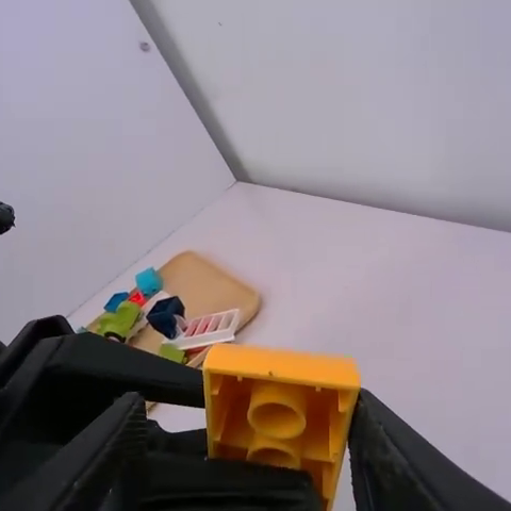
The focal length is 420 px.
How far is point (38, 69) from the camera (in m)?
0.648
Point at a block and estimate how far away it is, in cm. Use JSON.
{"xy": [282, 399], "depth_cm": 8.8}
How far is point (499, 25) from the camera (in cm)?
31.0
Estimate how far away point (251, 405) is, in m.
0.090
